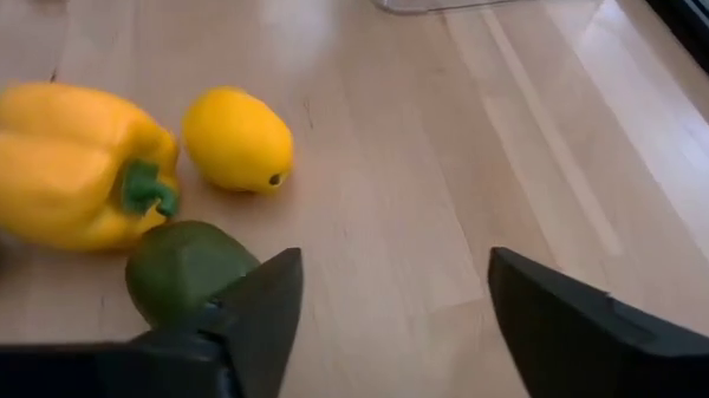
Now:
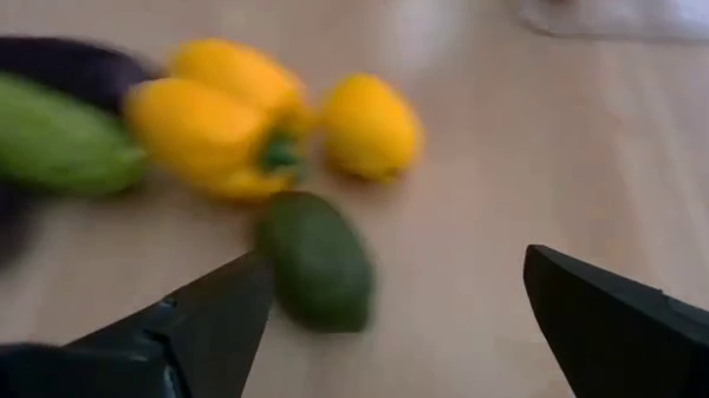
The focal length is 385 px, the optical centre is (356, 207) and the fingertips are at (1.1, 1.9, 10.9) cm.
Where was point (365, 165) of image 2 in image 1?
[243, 180]
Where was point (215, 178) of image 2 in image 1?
[76, 232]
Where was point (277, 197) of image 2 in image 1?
[148, 235]
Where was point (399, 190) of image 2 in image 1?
[287, 197]
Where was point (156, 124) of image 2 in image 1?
out of view
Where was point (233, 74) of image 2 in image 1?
[64, 118]
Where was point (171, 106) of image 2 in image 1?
out of view
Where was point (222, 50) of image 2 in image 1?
[44, 95]
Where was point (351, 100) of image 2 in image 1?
[210, 117]
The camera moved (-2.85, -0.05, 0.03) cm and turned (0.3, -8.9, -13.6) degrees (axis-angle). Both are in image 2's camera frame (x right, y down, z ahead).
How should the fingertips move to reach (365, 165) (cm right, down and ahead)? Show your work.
In image 1: (243, 180)
Lens distortion: small
Corrected for the turn = (243, 180) rotated by (-0.3, 8.9, 13.6) degrees = (314, 165)
Disparity in x = 314 − 365 = -51 px
Pixels from centre = 314 − 356 = -42 px
Depth = (focal length × move right − pixels from centre × move ahead) ÷ disparity = (385 × (-2.85) − (-42) × 0.03) ÷ (-51) = (-1097.25 − (-1.26)) ÷ (-51) = -1095.99 ÷ (-51) = 21.5 cm
Right of the camera = (x − centre x) × depth ÷ focal length = (365 − 356) × 21.5 ÷ 385 = 0.5 cm
Down from the camera = (y − centre y) × depth ÷ focal length = (165 − 207) × 21.5 ÷ 385 = -2.3 cm
Offset = (right, down, depth) − fingertips = (0.5, -2.3, 21.5) − (1.1, 1.9, 10.9) = (-0.6, -4.2, 10.6) cm
Between the fingers? no
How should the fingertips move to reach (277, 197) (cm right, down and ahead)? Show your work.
In image 1: (148, 235)
Lens distortion: small
Corrected for the turn = (148, 235) rotated by (-0.3, 8.9, 13.6) degrees = (218, 195)
Disparity in x = 218 − 277 = -59 px
Pixels from centre = 218 − 356 = -138 px
Depth = (focal length × move right − pixels from centre × move ahead) ÷ disparity = (385 × (-2.85) − (-138) × 0.03) ÷ (-59) = (-1097.25 − (-4.14)) ÷ (-59) = -1093.11 ÷ (-59) = 18.5 cm
Right of the camera = (x − centre x) × depth ÷ focal length = (277 − 356) × 18.5 ÷ 385 = -3.8 cm
Down from the camera = (y − centre y) × depth ÷ focal length = (197 − 207) × 18.5 ÷ 385 = -0.5 cm
Offset = (right, down, depth) − fingertips = (-3.8, -0.5, 18.5) − (1.1, 1.9, 10.9) = (-4.9, -2.4, 7.6) cm
Between the fingers? no
